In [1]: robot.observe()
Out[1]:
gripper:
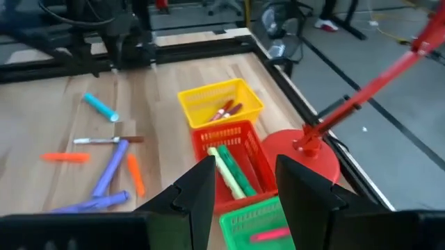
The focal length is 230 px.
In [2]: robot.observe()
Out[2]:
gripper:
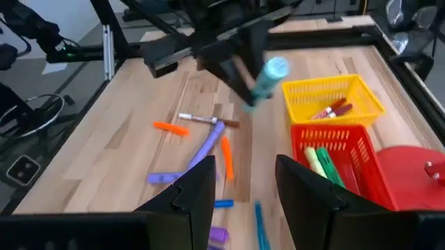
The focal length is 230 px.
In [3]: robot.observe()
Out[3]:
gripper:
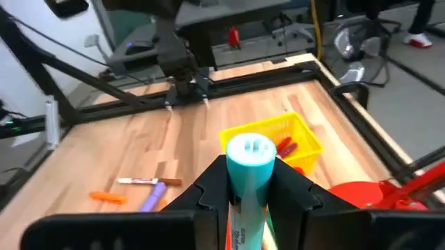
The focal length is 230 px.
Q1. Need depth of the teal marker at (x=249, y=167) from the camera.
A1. 78 mm.

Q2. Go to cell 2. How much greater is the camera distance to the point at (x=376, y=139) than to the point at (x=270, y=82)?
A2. 198 mm.

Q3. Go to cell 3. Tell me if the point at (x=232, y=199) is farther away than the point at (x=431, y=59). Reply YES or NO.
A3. NO.

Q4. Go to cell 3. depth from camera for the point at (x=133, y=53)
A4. 959 mm.

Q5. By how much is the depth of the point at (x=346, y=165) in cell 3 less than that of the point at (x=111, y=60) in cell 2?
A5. 275 mm.

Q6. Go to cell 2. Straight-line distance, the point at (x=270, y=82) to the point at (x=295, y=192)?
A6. 134 mm.

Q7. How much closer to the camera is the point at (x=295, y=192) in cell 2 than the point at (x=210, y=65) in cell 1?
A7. 587 mm.

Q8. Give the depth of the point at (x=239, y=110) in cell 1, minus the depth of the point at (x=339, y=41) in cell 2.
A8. -92 mm.

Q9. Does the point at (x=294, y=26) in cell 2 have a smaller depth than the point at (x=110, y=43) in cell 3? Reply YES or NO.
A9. YES.

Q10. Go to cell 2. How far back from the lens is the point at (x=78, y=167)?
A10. 432 mm.

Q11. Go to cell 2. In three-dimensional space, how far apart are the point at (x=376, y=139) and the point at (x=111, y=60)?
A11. 692 mm.

